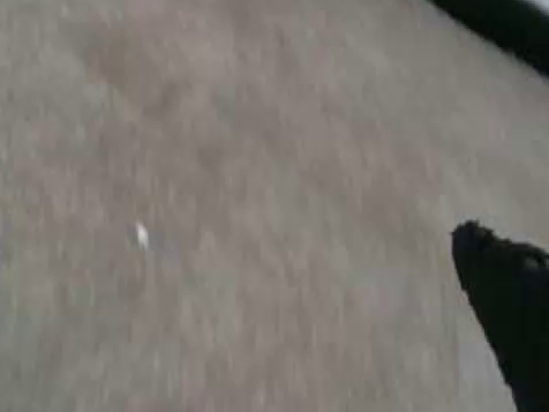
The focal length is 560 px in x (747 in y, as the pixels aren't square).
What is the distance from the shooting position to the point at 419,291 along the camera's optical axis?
1.329 ft

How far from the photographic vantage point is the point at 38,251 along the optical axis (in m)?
0.312

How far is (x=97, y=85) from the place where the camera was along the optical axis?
0.416 meters

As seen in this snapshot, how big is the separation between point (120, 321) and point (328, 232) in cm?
16.4

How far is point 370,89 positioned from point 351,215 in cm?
14.8

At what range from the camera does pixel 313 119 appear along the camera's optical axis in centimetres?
48.6

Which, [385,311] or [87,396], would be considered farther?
[385,311]

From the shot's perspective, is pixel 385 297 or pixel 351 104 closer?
pixel 385 297

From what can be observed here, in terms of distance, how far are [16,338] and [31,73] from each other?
0.183 meters

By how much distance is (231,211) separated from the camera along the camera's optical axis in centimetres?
38.7

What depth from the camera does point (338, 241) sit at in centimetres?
40.5

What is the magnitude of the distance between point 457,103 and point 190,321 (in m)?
0.363

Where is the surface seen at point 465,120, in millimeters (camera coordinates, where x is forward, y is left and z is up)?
(569, -176, 59)

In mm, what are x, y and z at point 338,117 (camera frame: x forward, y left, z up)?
(501, -52, 56)

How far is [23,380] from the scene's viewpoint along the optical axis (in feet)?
0.863

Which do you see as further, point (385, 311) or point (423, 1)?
point (423, 1)

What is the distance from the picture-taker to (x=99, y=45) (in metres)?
0.448

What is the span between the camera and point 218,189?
39.5 cm

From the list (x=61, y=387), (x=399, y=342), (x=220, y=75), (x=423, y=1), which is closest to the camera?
(x=61, y=387)

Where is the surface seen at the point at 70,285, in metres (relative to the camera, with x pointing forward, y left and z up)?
(0.306, 0.116, -0.034)

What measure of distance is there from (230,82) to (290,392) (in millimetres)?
229

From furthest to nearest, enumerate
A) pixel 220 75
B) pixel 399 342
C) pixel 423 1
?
pixel 423 1, pixel 220 75, pixel 399 342

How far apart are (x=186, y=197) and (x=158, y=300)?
0.243 ft
